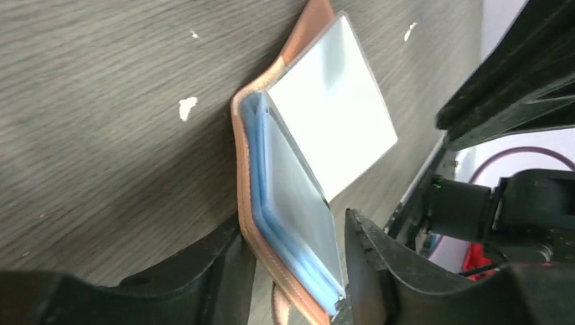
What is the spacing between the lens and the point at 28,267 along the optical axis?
4.24 inches

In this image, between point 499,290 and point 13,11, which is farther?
point 13,11

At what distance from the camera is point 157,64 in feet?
0.425

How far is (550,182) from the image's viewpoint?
323mm

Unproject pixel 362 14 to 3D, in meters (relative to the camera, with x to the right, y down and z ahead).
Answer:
(0.049, -0.096, 0.235)

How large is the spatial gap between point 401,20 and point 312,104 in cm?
15.5

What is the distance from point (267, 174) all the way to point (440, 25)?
12.54 inches

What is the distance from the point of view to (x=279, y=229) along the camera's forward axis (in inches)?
4.73

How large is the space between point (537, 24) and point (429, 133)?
27.1 centimetres

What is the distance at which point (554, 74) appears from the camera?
12.4 cm

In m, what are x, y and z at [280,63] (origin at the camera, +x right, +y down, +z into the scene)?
(-0.003, -0.045, 0.167)

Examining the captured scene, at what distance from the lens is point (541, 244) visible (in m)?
0.304

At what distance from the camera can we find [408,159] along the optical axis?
0.350 m

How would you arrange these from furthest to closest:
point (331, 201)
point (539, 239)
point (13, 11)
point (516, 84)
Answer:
point (539, 239)
point (331, 201)
point (516, 84)
point (13, 11)

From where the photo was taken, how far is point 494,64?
0.458 feet

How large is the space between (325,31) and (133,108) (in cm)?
9.6

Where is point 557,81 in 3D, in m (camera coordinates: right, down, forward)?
(0.097, -0.029, 0.124)

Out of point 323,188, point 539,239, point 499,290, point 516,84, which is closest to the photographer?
point 499,290

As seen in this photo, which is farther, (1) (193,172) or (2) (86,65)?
(1) (193,172)

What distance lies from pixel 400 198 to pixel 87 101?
29.7cm

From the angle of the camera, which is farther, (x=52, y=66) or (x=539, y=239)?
(x=539, y=239)

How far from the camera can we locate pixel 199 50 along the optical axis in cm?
14.2

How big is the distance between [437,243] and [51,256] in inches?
17.09
